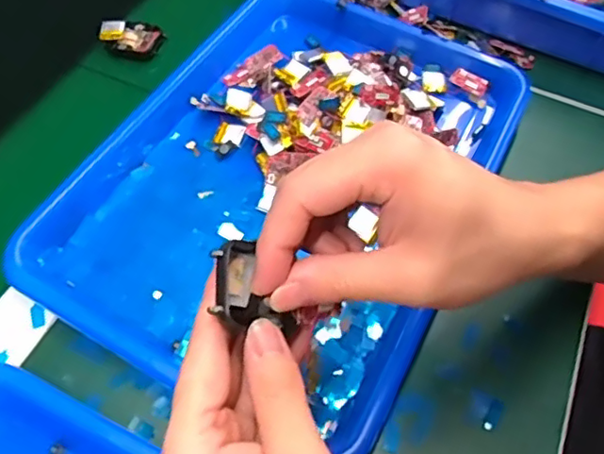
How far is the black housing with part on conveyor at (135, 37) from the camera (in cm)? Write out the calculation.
Edge pixels: (98, 31), (161, 46)
True span ~ 5.8 cm
Span in pixels = sqrt((161 - 98)**2 + (46 - 31)**2) = 65 px
Focal length ~ 570 px
Distance = focal length * true span / span in pixels = 570 * 5.8 / 65 = 50.9 cm
